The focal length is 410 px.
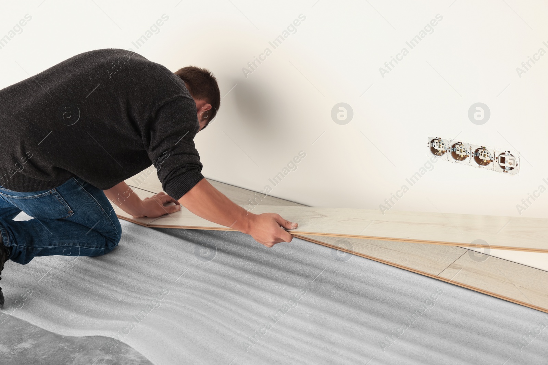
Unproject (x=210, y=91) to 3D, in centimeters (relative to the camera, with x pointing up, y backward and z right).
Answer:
(42, -188, -29)

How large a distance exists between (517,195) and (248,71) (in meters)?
1.35

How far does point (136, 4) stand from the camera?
94.6 inches

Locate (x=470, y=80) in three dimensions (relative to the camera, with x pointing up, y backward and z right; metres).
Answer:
(0.39, -1.56, 0.74)

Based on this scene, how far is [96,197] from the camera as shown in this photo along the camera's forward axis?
1.94 m

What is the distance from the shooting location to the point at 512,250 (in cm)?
171

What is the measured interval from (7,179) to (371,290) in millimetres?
1541

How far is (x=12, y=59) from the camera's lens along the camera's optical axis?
321 cm

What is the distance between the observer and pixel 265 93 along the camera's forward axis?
2135 mm

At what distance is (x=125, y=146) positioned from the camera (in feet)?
5.16

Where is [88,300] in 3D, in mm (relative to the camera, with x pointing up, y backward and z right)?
(-509, -1771, -797)

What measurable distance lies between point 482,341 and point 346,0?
1.41m

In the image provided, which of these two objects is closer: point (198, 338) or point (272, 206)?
point (198, 338)

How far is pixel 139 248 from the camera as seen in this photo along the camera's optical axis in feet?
6.82

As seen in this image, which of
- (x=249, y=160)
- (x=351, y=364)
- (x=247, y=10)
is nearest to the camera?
(x=351, y=364)

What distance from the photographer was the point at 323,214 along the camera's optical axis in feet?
6.43

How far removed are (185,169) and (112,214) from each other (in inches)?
29.7

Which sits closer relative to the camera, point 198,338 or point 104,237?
point 198,338

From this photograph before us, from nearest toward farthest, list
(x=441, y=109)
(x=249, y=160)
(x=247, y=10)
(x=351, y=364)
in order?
(x=351, y=364) < (x=441, y=109) < (x=247, y=10) < (x=249, y=160)

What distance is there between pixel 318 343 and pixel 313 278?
372mm

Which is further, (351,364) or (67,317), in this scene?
(67,317)

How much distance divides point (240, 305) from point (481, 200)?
111cm

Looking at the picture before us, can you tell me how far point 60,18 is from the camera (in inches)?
109
